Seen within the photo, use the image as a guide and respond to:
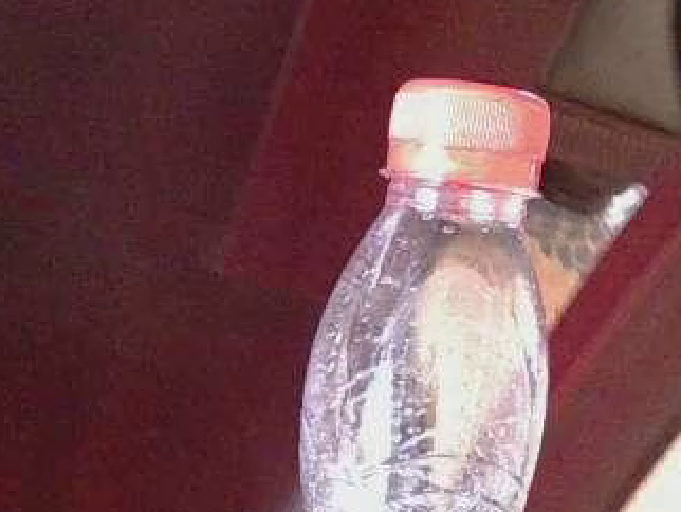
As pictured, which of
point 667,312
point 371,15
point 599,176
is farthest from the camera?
point 599,176

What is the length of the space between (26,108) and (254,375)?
0.894 feet

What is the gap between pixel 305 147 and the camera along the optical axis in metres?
0.679

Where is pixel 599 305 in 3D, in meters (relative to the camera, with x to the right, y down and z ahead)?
(0.101, 0.020, 0.322)

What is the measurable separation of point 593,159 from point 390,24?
0.553 m

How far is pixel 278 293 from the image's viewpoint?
0.766m

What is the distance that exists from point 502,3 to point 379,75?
0.332 ft

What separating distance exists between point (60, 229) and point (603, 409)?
19.88 inches

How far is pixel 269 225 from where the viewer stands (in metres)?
0.721

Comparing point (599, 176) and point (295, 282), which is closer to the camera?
point (295, 282)

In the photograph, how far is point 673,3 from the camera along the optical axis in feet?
3.281

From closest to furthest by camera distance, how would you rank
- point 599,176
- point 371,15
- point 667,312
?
point 667,312 → point 371,15 → point 599,176

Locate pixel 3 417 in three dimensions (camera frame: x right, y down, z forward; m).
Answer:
(-0.238, 0.114, 0.575)

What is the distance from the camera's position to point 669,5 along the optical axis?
1.002 meters

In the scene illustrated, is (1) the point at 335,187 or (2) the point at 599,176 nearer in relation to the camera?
(1) the point at 335,187

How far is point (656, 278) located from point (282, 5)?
398mm

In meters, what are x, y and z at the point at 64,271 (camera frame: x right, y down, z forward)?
(-0.229, 0.014, 0.694)

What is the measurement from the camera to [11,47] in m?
0.629

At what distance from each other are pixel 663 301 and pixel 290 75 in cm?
40.3

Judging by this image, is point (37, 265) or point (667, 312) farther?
point (37, 265)

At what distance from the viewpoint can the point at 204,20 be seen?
621 millimetres

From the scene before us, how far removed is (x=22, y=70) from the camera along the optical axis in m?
0.638

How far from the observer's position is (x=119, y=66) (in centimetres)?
63.9
